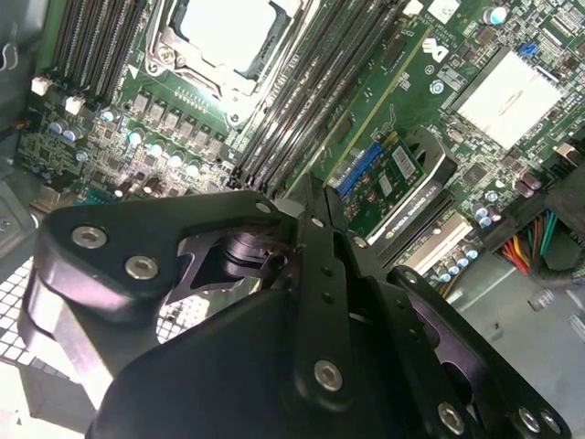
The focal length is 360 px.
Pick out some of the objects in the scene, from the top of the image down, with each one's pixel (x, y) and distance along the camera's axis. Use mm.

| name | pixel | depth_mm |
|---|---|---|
| black memory slot | [90, 17] | 201 |
| black memory slot | [68, 26] | 204 |
| black memory slot | [105, 37] | 207 |
| black memory slot | [125, 42] | 209 |
| green motherboard | [394, 105] | 222 |
| blue connector slot | [375, 150] | 228 |
| green expansion card | [387, 181] | 198 |
| colored wire bundle | [524, 248] | 233 |

